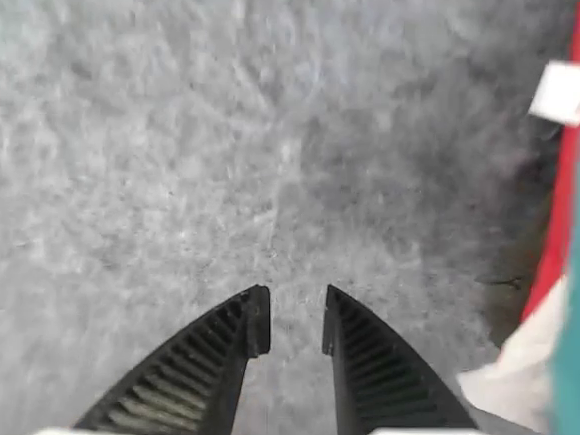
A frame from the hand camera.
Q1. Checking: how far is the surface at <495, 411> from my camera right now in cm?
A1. Approximately 12.4 centimetres

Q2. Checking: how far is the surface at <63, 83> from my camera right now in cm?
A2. Approximately 13.2 centimetres

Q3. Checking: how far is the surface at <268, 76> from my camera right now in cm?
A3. Approximately 13.0 centimetres

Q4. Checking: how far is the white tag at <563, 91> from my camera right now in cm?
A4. Approximately 11.5 centimetres

